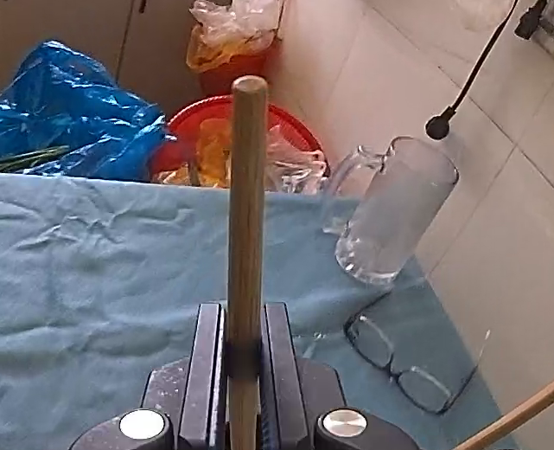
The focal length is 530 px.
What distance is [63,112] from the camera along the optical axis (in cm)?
81.4

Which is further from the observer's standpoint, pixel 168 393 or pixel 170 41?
pixel 170 41

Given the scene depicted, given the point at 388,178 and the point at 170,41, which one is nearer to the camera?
the point at 388,178

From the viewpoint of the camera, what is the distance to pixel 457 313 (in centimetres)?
74.5

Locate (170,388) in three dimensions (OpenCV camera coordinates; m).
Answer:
(-0.019, 0.030, 0.094)

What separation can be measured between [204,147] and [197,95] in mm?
626

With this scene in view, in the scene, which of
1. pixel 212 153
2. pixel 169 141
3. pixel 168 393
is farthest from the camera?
pixel 212 153

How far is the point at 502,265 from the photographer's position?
0.674 meters

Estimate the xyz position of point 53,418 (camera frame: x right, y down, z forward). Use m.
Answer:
(-0.163, 0.147, 0.352)

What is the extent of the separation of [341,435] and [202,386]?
2.7cm

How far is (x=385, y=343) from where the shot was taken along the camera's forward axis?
1.630ft

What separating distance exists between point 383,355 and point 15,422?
0.337 m

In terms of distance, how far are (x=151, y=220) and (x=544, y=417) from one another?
1.775 ft

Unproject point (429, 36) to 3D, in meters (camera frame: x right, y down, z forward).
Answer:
(0.249, -0.297, 0.794)

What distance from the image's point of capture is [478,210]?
2.341 ft

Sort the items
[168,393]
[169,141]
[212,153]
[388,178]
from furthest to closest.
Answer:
[212,153] > [169,141] > [388,178] > [168,393]

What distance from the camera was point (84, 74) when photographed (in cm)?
83.6

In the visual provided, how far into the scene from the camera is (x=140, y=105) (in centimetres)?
81.6

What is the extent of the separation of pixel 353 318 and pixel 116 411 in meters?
0.251

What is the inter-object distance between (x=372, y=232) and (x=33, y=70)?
2.130 feet

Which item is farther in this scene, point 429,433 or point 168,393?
point 429,433

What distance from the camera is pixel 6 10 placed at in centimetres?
115.2

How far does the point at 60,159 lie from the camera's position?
761 millimetres
